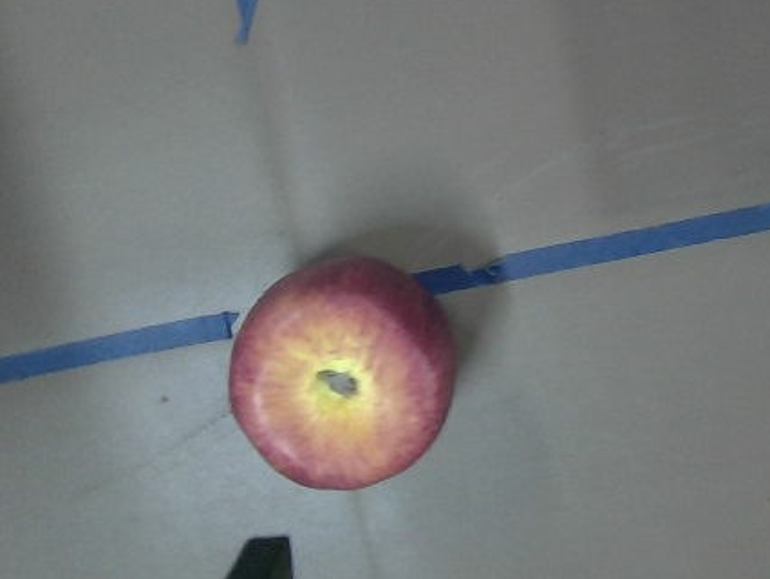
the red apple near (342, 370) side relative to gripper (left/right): left
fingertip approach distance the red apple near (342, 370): 94 mm
